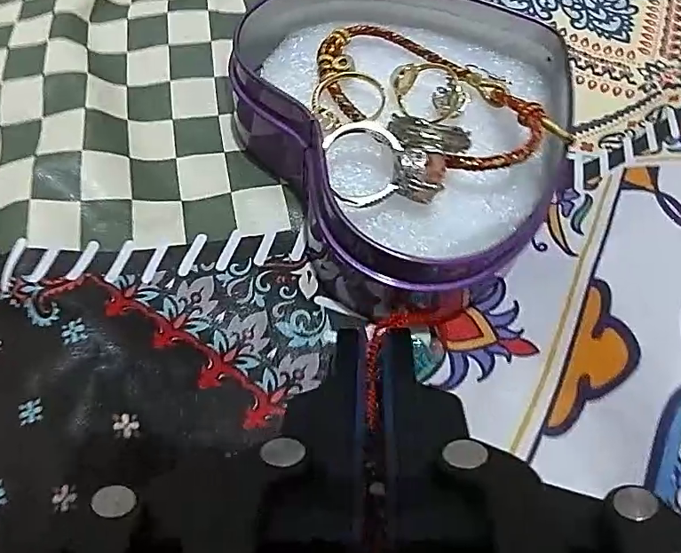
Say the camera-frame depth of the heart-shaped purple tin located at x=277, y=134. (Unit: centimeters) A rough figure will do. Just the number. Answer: 14
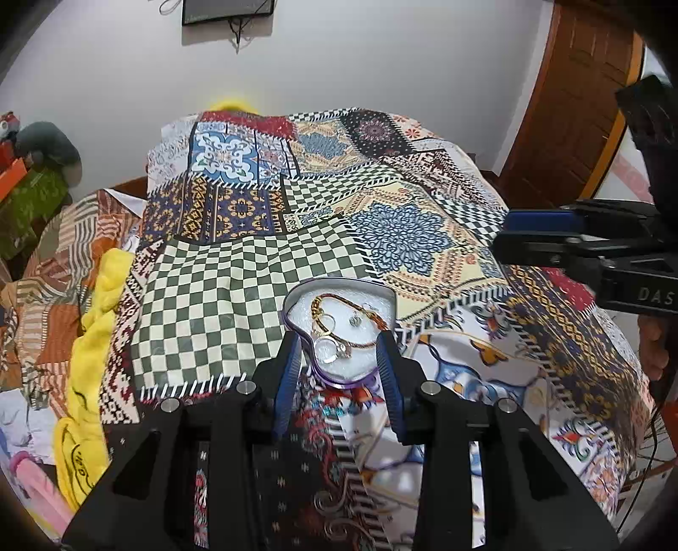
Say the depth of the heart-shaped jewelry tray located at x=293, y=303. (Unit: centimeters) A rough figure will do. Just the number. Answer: 22
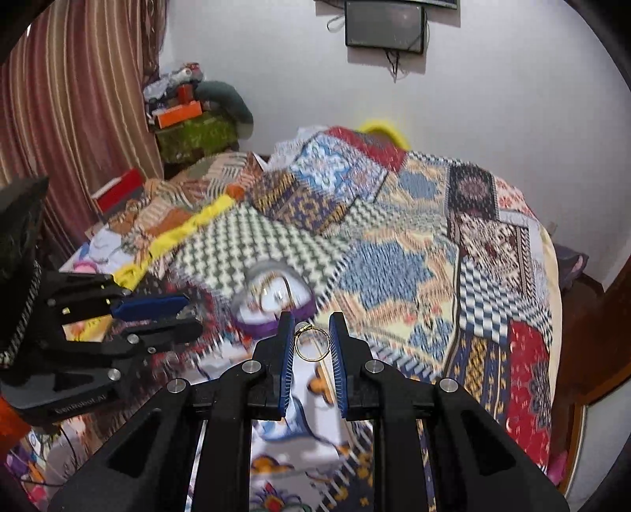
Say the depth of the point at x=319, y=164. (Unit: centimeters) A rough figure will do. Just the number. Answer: 55
